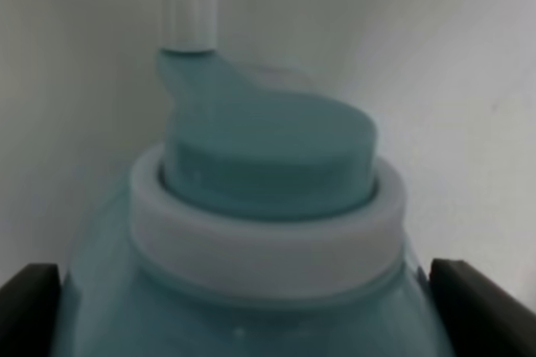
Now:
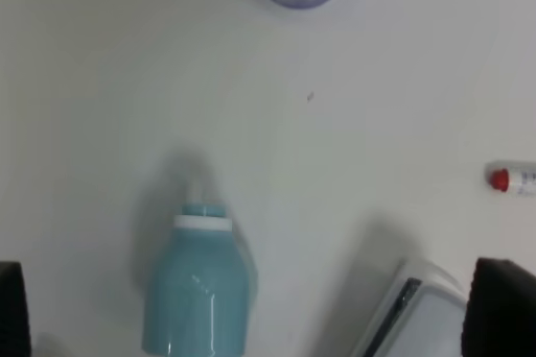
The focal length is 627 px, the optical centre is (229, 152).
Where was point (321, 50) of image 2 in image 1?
out of view
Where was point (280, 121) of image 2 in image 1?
out of view
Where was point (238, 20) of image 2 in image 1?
out of view
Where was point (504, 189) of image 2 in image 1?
out of view
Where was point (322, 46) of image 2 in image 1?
out of view
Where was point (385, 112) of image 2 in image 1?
out of view
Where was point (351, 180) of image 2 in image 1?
out of view
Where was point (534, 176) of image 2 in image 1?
out of view
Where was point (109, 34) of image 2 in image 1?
out of view
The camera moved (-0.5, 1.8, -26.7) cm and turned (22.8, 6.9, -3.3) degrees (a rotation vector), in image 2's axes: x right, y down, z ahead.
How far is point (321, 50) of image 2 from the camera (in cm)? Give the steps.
In image 1: out of view, so can't triangulate
Estimated depth ≈ 43.9 cm
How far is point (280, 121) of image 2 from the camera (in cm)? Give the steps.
In image 1: out of view, so can't triangulate
Estimated depth ≈ 43.6 cm
